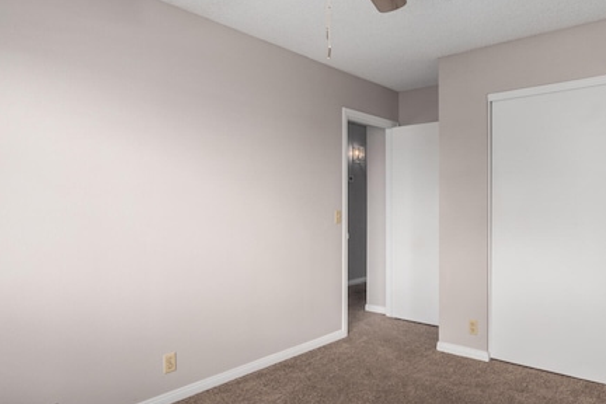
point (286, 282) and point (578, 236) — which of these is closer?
point (578, 236)

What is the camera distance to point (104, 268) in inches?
101

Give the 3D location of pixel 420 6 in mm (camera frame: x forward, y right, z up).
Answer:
(2660, 755, 1253)

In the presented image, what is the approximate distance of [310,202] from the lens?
3717mm

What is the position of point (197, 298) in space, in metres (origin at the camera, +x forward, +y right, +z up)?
(2.96, -0.69, -0.64)

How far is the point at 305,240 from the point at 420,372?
4.55 feet

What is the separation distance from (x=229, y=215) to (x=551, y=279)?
7.88 feet

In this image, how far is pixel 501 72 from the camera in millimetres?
3195

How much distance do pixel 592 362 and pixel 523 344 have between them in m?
0.47

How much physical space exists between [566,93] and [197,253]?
9.25 ft

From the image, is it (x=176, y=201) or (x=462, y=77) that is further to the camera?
(x=462, y=77)

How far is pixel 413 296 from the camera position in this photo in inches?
174

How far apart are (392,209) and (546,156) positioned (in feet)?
6.16

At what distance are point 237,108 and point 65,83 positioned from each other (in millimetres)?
1088

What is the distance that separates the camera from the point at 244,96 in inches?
128

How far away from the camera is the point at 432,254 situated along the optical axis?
4279mm

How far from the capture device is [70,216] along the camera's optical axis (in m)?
2.45

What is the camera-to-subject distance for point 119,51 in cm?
263

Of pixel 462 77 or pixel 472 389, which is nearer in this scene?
pixel 472 389

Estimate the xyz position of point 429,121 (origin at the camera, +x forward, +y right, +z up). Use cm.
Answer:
(448, 138, 87)

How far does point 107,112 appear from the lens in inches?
102
